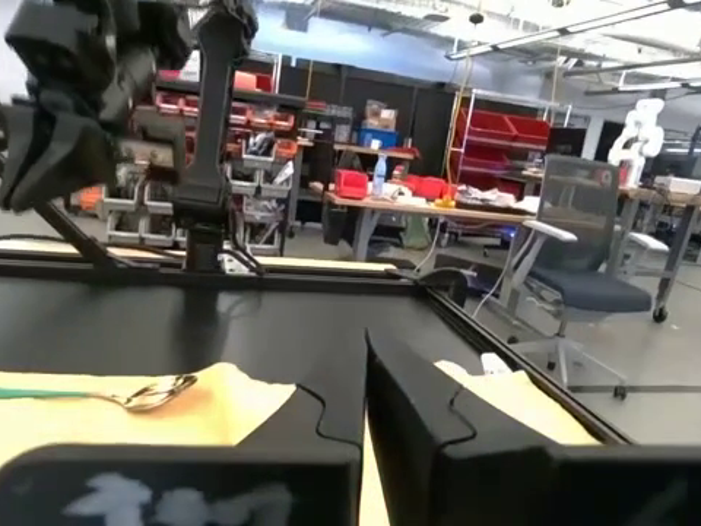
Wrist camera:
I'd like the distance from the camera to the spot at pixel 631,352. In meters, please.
The camera is 2.749 m from the spot at pixel 631,352.

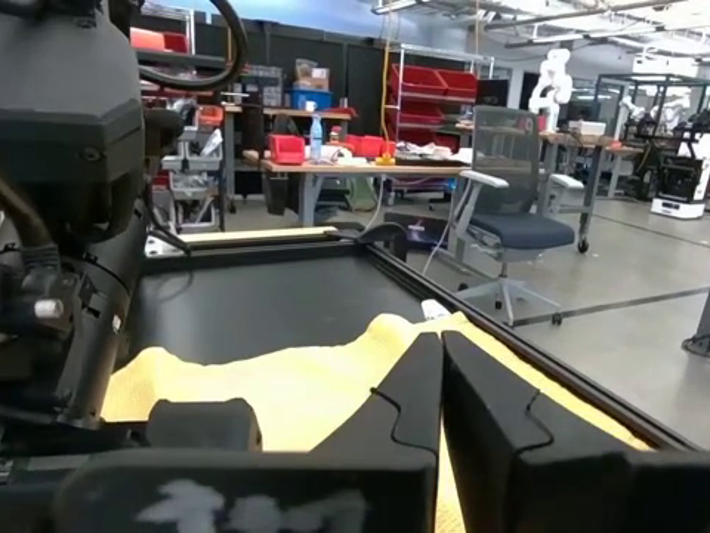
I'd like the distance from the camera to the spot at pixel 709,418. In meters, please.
The camera is 1.669 m from the spot at pixel 709,418.

